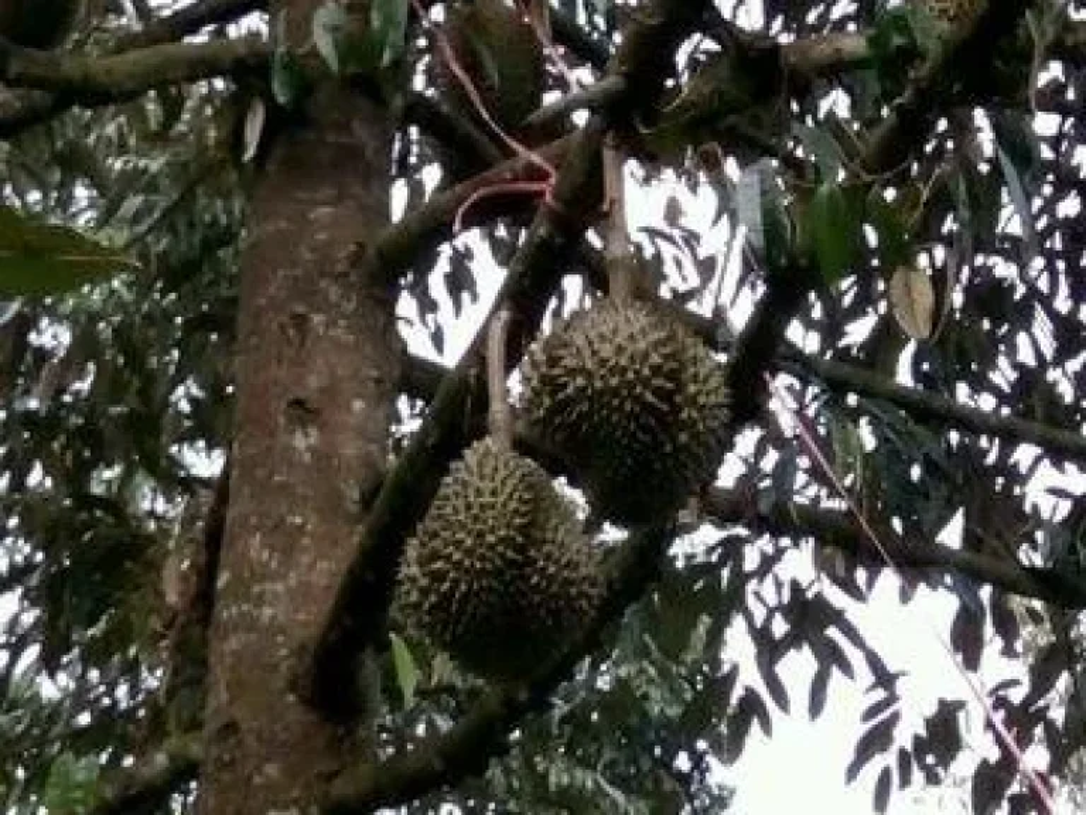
Camera distance of the green leaf at [1018, 201]? Measure in metres.
2.84

Camera distance of point [683, 135]? Measure in metres.
2.71

camera to point [506, 660] distance pls
Measure in metres.
2.86

dist the green leaf at [1018, 201] to the durian stem at [615, 227]? Measure in metres.
0.38

In this picture, how far from the camera is the hanging durian at [629, 399]? Measure in metres.
2.74

Quick one: depth of the durian stem at [615, 227]? Measure in metres.
2.72

Give me the depth of the spiky durian fruit at [499, 566]. Measure in metres.
2.79

